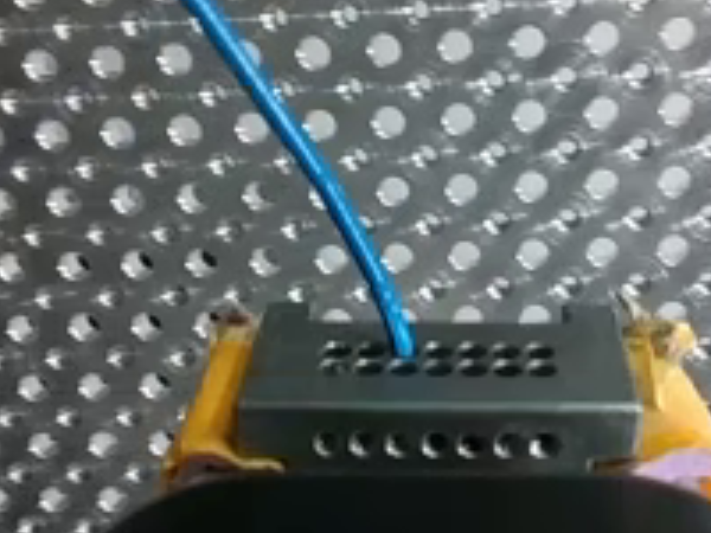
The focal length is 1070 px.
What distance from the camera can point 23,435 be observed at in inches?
14.08

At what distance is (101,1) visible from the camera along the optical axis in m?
0.316

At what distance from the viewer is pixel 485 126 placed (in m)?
0.310

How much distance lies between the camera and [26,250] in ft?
1.111

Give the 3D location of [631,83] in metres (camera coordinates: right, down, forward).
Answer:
(0.080, -0.053, 0.307)

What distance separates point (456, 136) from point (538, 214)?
35 mm

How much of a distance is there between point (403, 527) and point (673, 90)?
25.4 cm

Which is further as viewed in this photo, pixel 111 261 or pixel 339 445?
pixel 111 261

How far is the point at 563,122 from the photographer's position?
0.311 meters

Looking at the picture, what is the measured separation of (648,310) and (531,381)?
22.3cm

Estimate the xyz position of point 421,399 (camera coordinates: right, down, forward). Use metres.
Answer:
(0.007, 0.014, 0.113)

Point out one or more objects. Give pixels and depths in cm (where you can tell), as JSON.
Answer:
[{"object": "blue cable", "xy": [271, 108]}, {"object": "grey connector", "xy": [431, 374], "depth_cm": 11.7}]

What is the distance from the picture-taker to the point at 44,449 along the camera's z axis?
14.15 inches

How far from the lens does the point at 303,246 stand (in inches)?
12.82

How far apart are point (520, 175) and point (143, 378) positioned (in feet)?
0.444

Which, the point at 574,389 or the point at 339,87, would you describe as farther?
the point at 339,87

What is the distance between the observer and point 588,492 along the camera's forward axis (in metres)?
0.084

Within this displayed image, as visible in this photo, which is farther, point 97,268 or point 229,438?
point 97,268
